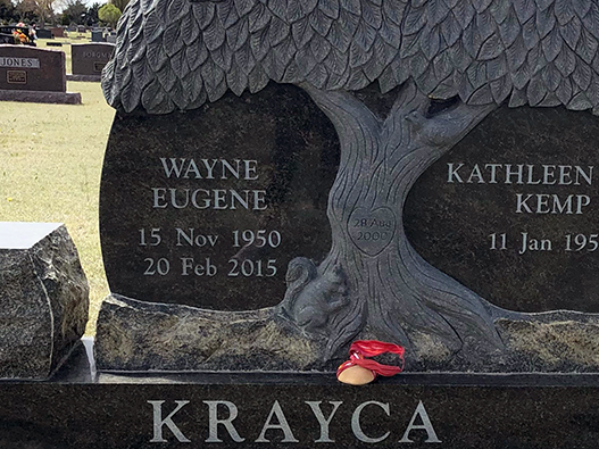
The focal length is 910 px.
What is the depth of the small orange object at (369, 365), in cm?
380.7
